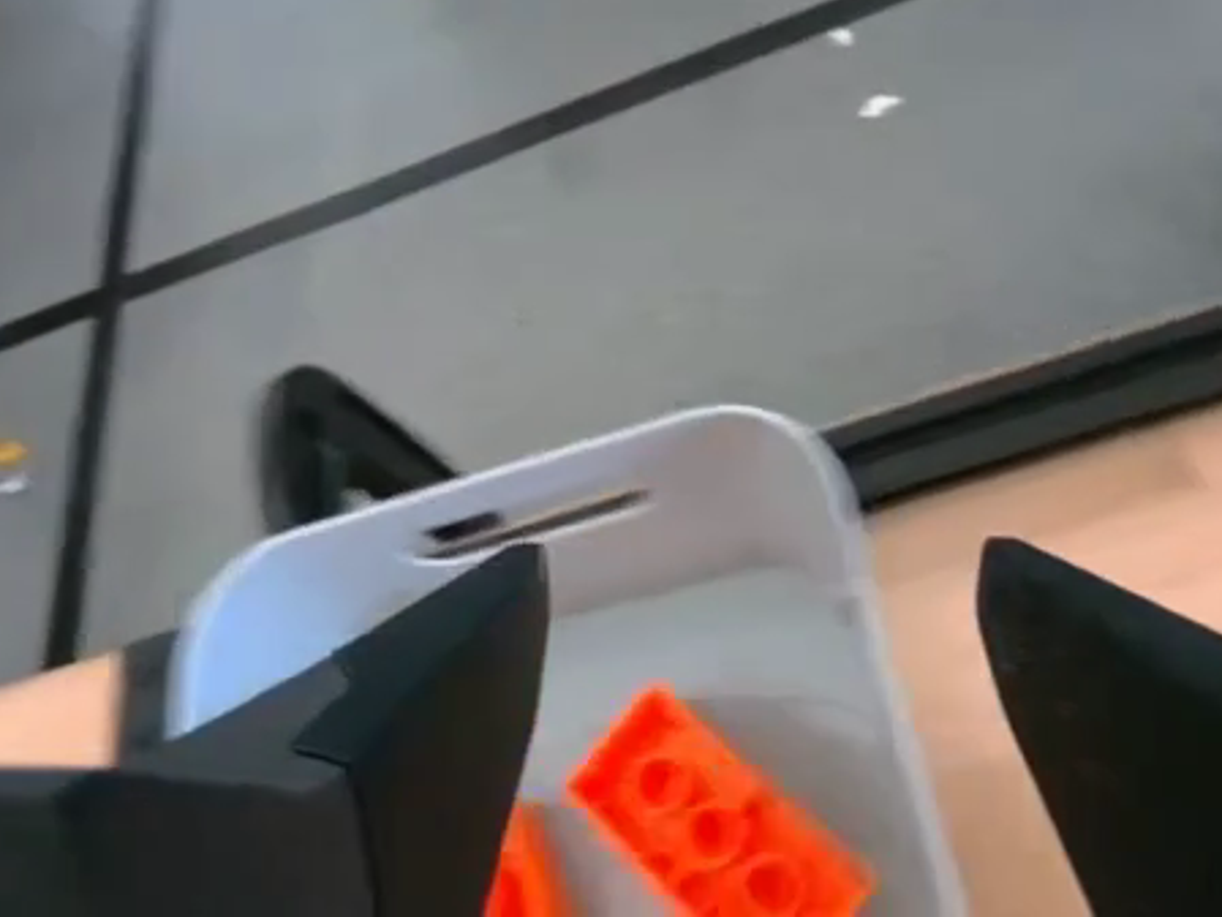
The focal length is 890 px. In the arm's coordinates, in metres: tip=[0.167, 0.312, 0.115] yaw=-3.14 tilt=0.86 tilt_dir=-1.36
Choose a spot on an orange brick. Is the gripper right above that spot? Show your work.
Orange brick: at (703, 809)
Going straight down, the gripper lands at: (844, 743)
Offset right in the picture ≈ -0.030 m
Offset up in the picture ≈ -0.017 m
Picture right, in the arm's axes = (cos(yaw), sin(yaw)) = (cos(-3.14), sin(-3.14)) = (-1.000, -0.002)
Picture up, in the arm's axes = (-sin(yaw), cos(yaw)) = (0.002, -1.000)
Move = offset right × picture right + offset up × picture up = -0.030 × (-1.000, -0.002) + (-0.017) × (0.002, -1.000) = (0.030, 0.017) m
Target = tip + move = (0.167, 0.312) + (0.030, 0.017) = (0.197, 0.329) m
Length of the move = √(0.030² + 0.017²) = 0.034 m
Lined up (within 0.02 m)? 0.034 ≥ 0.02, so no
